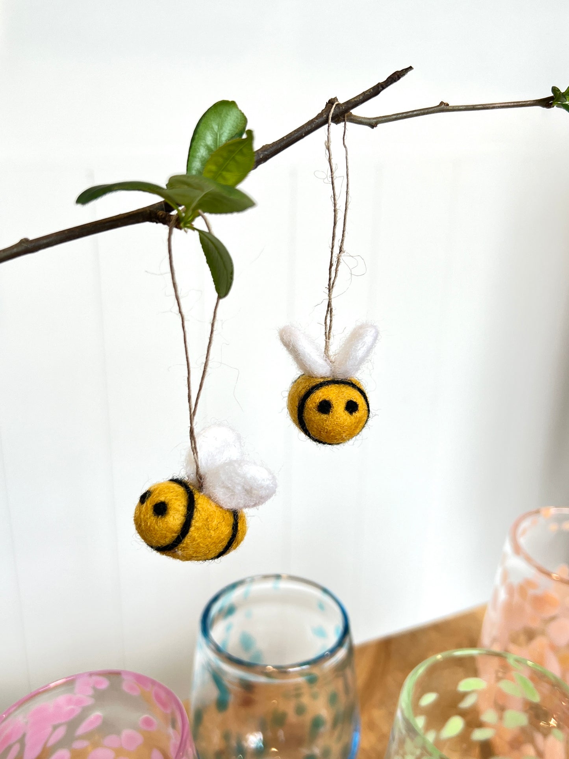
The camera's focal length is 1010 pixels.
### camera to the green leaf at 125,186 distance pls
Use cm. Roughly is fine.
35cm

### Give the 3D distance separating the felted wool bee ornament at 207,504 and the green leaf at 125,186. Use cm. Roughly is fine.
14cm

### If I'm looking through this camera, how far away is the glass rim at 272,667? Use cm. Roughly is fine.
46cm

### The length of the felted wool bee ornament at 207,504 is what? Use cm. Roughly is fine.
5cm

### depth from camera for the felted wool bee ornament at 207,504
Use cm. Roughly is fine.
41cm

